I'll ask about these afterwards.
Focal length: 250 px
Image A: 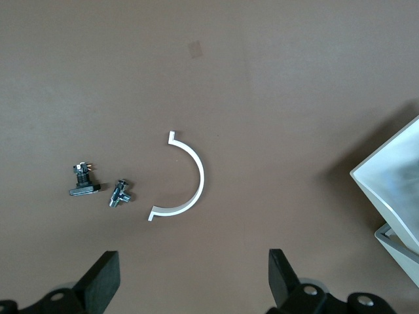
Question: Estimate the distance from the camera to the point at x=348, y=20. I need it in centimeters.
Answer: The point at x=348, y=20 sits about 49.8 centimeters away.

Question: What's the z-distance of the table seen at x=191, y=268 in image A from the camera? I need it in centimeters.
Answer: That's 57.6 centimeters.

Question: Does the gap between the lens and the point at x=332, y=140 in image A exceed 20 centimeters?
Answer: yep

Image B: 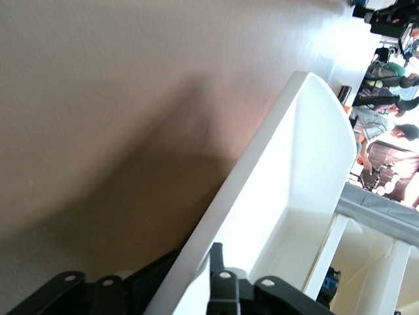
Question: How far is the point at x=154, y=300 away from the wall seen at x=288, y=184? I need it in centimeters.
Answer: 26.7 centimeters or so.

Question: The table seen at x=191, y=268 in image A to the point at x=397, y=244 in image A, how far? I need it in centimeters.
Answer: Around 44.1 centimeters, point to point.

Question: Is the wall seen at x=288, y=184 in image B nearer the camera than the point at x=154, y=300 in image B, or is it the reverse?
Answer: That's the point at x=154, y=300 in image B.

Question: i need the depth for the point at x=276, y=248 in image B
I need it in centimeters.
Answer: Depth: 35.0 centimeters.

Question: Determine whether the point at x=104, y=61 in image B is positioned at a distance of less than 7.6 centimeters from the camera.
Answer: nope

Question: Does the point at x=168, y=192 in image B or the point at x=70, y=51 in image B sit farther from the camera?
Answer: The point at x=168, y=192 in image B is further.

